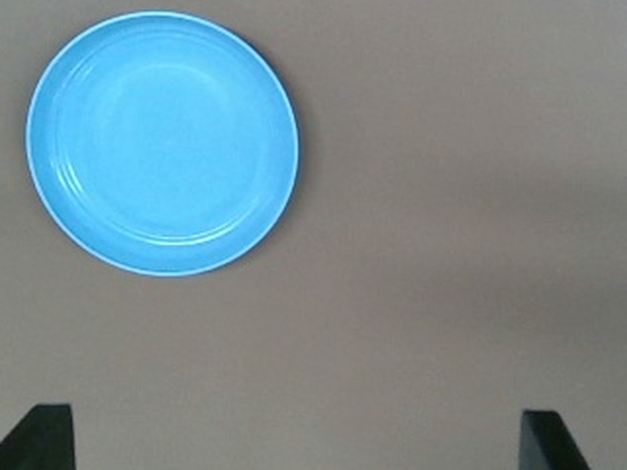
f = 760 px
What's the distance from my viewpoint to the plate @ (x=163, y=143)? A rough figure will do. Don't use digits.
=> fifty-seven centimetres
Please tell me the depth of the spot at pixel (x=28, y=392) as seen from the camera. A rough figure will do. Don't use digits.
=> sixty-four centimetres
